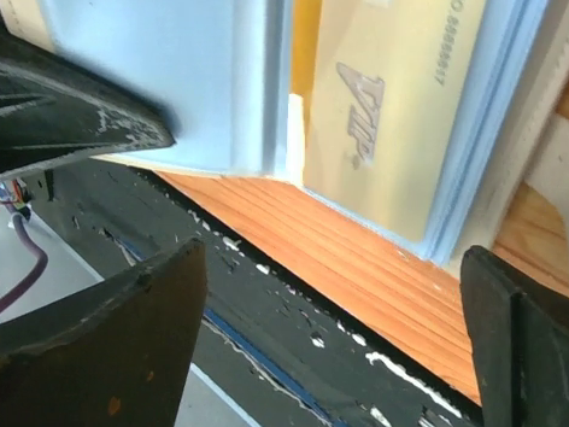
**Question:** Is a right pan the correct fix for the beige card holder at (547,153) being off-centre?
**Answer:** yes

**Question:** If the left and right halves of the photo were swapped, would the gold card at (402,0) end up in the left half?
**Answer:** yes

